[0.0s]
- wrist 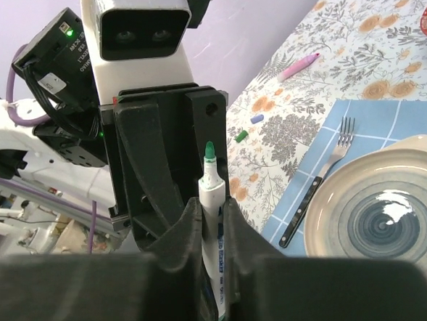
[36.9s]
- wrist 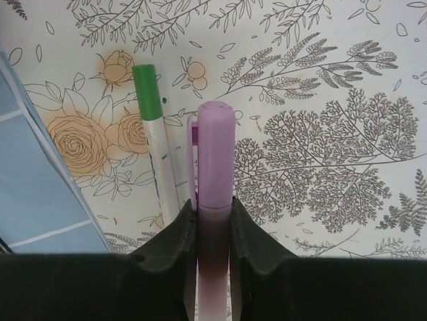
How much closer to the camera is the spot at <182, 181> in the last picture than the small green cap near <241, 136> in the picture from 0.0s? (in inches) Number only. 17.9
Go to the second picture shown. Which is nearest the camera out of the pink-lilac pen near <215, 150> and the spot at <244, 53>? pink-lilac pen near <215, 150>
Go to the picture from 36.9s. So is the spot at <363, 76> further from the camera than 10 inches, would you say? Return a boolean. false
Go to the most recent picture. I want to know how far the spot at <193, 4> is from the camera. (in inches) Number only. 6.1
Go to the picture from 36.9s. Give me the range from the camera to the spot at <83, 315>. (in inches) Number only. 1.2
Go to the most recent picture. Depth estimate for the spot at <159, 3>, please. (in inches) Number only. 6.0
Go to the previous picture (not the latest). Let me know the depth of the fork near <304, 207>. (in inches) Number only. 16.0
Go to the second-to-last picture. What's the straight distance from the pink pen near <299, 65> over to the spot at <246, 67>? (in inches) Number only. 8.0
